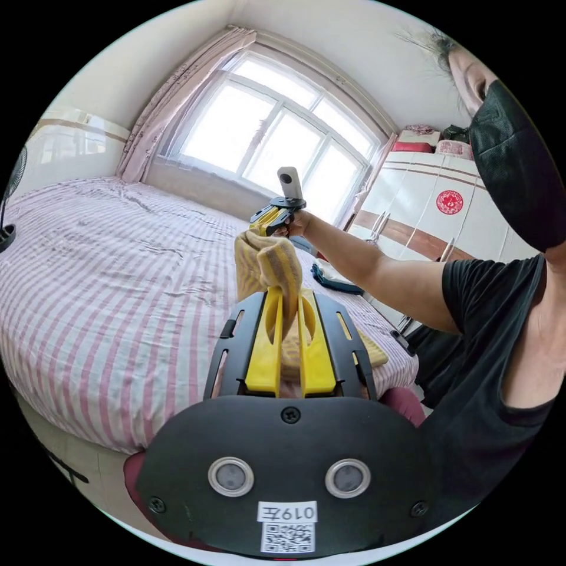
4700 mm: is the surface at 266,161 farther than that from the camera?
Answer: no
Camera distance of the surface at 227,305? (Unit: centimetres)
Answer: Its depth is about 52.2 cm.
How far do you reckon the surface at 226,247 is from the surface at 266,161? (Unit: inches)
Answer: About 89.7 in.
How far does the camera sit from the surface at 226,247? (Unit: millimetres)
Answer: I'd estimate 975 mm.
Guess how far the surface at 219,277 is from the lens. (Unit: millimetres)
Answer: The surface at 219,277 sits about 637 mm away.
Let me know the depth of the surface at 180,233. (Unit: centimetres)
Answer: That's 83.6 cm.
